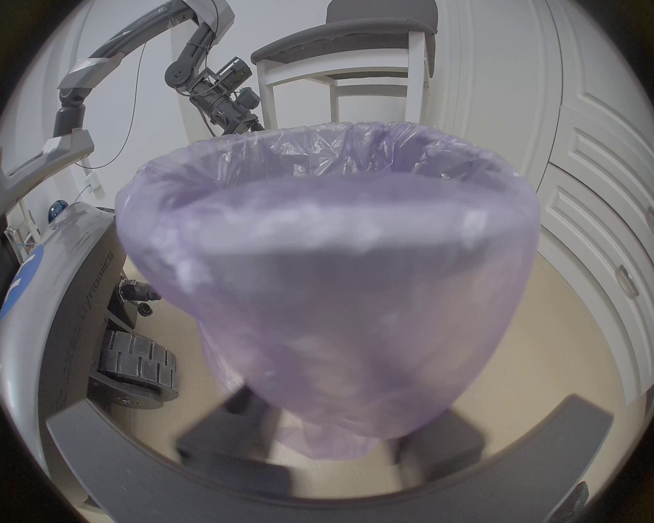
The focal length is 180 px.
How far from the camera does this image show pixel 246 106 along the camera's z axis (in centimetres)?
25.4

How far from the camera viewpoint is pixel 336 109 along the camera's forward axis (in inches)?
23.33

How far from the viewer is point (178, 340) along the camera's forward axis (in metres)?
0.231

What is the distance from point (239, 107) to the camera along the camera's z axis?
0.251m

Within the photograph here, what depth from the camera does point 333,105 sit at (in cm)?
58.1

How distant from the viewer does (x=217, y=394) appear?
0.592 feet

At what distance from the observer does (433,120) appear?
0.588m

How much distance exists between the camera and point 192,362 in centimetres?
20.8
